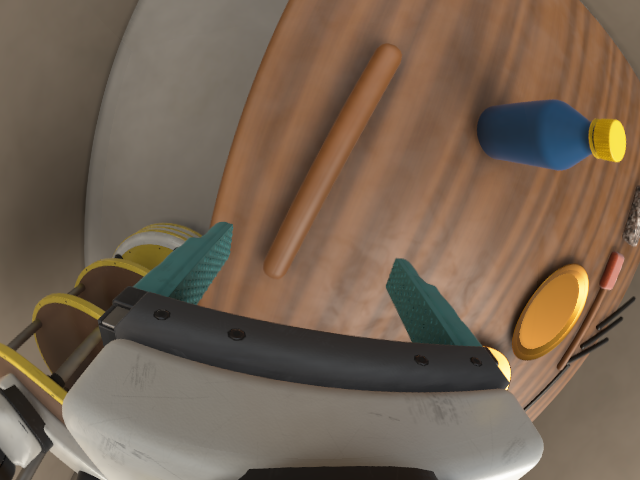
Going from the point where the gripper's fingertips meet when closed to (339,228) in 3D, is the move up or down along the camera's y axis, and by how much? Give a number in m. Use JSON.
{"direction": "up", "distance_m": 0.024}

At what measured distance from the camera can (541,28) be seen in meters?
0.216

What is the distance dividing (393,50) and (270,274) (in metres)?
0.261

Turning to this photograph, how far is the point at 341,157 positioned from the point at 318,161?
2.2 centimetres

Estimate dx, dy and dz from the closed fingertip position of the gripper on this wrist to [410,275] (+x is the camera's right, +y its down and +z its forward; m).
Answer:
(0.059, 0.010, -0.025)

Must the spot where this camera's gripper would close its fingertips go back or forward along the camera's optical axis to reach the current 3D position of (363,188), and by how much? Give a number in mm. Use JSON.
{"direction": "forward", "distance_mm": 105}

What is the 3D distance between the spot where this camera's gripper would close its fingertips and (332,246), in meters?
0.127

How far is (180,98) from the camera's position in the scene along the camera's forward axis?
3.012 feet

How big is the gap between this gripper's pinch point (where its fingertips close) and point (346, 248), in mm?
132

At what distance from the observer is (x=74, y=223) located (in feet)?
3.212

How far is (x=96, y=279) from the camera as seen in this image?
2.247 feet

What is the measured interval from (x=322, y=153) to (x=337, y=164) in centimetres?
1.8

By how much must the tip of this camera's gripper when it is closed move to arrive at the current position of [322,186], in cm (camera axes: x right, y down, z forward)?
(0.7, -6.2, 7.6)

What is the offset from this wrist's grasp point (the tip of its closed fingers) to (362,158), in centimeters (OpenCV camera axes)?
(4.9, -9.7, 9.5)

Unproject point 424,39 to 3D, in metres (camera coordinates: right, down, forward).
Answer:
(0.114, -0.220, 0.235)

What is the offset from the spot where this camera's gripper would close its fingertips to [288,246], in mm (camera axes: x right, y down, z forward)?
(-27, -5, 94)

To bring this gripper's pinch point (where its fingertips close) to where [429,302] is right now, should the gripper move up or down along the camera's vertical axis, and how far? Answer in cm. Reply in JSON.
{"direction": "down", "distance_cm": 2.0}

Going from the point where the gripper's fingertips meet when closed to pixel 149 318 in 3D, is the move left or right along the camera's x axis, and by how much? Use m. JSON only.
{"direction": "left", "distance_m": 0.038}

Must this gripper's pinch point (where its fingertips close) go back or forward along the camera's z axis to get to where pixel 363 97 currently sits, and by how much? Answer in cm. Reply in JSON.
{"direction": "forward", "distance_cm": 4.9}

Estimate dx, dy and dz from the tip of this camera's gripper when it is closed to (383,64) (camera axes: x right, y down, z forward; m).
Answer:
(0.065, -0.177, 0.037)
